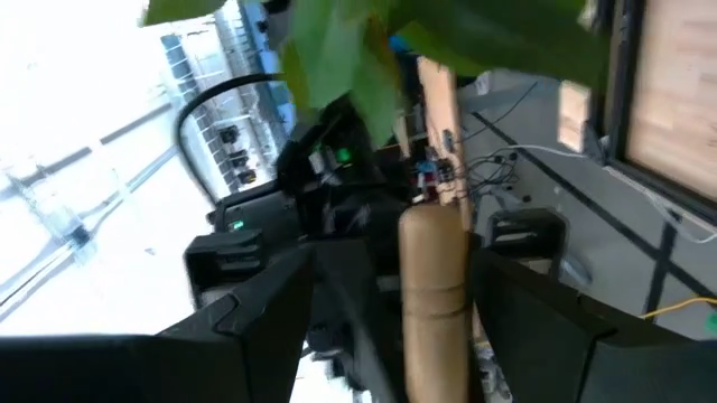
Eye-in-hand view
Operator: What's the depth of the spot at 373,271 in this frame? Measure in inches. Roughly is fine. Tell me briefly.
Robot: Measured from the camera, the spot at 373,271 is 6 inches away.
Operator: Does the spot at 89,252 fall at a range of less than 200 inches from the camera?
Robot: yes
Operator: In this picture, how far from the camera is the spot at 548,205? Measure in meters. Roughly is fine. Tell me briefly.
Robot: The estimated depth of the spot at 548,205 from the camera is 2.68 meters.
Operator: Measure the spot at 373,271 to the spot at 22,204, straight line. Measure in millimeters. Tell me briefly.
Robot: The Euclidean distance from the spot at 373,271 to the spot at 22,204 measures 2761 millimeters.
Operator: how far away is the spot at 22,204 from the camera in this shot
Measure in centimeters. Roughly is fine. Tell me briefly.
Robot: The z-distance from the camera to the spot at 22,204 is 208 centimeters.
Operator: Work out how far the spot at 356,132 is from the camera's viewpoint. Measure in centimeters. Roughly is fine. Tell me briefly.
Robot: The spot at 356,132 lies at roughly 28 centimeters from the camera.
